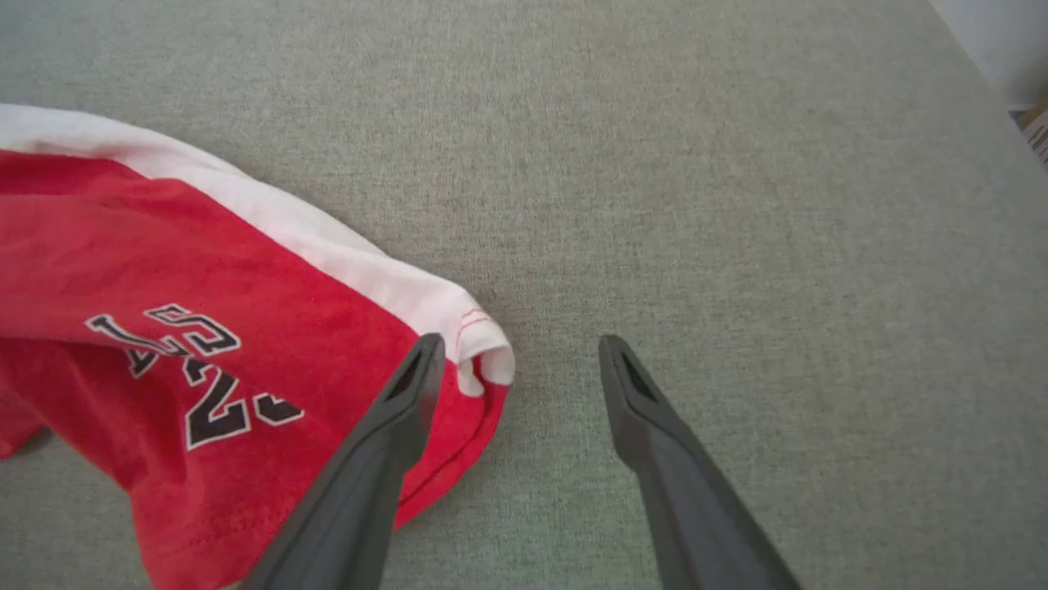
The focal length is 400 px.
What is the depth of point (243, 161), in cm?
17.2
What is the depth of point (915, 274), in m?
0.155
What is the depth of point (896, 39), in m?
0.216
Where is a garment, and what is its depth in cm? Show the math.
Pixel: (213, 322)
Endpoints: (126, 491), (287, 194)
Span in the image = sqrt((287 - 126)^2 + (491 - 194)^2) = 338 px
Physical span: about 11.3 cm
Distance = focal length * physical span / span in the image = 400 * 11.3 / 338 = 13.4 cm
